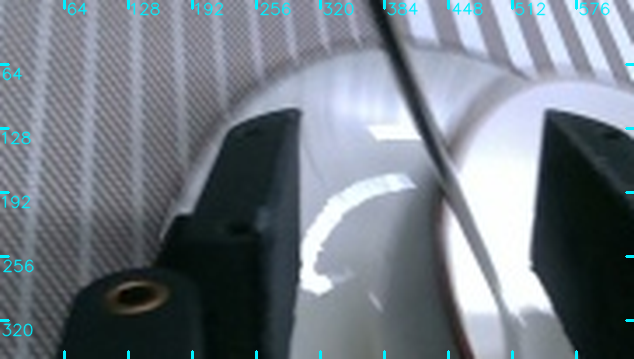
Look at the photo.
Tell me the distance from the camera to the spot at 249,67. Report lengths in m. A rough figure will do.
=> 0.24
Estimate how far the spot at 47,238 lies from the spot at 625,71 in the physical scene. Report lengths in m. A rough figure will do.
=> 0.25
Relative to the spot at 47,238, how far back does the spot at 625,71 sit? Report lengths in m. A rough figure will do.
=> 0.14
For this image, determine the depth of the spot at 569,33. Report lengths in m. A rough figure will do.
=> 0.32
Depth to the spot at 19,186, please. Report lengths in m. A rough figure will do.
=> 0.19
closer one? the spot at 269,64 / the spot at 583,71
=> spot at 269,64
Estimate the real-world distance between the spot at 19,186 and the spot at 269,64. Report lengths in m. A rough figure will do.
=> 0.09
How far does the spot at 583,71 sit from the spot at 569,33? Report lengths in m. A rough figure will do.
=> 0.02
